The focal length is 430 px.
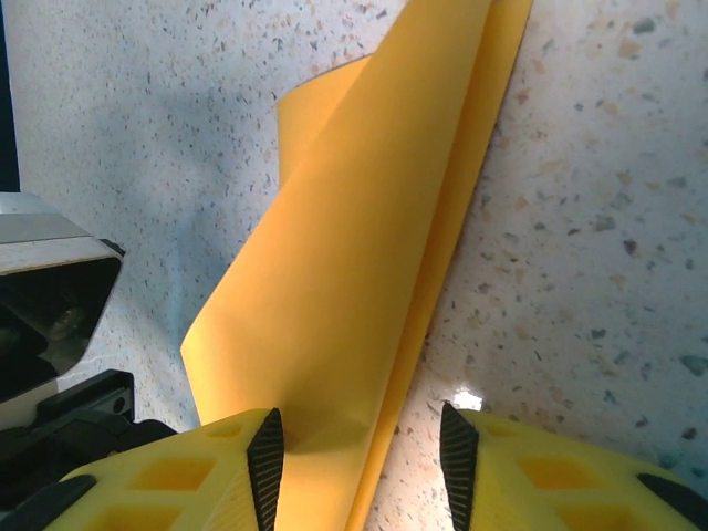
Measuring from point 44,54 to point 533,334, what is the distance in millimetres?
432

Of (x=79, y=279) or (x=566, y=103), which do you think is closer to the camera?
(x=566, y=103)

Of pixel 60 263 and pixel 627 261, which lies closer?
pixel 627 261

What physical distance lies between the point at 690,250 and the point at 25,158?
569 mm

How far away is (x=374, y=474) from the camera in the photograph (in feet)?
0.386

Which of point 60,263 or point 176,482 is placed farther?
point 60,263

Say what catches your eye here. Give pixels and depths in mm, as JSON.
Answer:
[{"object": "paper", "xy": [354, 277], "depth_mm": 99}]

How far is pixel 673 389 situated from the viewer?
0.071 m

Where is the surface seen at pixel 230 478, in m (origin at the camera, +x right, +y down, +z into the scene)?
(-0.019, 0.031, 0.064)

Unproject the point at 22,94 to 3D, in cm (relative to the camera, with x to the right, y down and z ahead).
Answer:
(-33.5, -17.7, 43.2)

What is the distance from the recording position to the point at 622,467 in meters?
0.065

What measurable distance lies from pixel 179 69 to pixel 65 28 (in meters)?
0.191

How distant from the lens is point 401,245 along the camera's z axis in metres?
0.094

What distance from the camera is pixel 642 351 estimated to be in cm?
7.4

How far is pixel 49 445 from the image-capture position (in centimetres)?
12.3

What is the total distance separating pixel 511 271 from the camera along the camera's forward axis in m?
0.089

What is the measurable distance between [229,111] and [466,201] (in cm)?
10.6

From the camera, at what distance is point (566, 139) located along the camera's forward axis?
0.079 m
